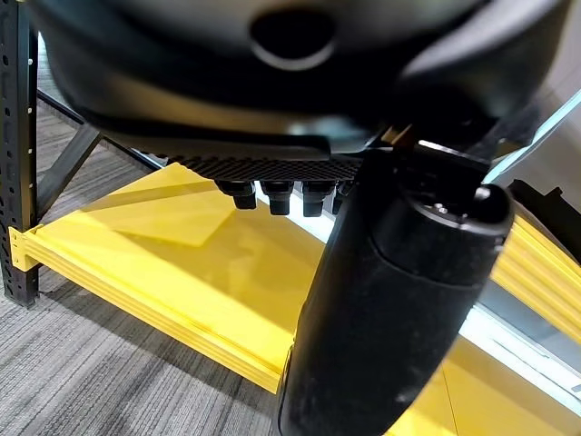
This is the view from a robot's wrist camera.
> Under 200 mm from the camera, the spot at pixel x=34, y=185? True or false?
False
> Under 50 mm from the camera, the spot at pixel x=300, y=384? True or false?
False
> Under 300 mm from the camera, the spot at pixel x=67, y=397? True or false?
False
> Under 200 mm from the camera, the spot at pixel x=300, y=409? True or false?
True
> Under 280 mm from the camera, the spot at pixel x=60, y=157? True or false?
False
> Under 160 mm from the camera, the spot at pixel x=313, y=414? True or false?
True
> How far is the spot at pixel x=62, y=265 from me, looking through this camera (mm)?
431 mm
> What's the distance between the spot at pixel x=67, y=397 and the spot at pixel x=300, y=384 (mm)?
535 mm
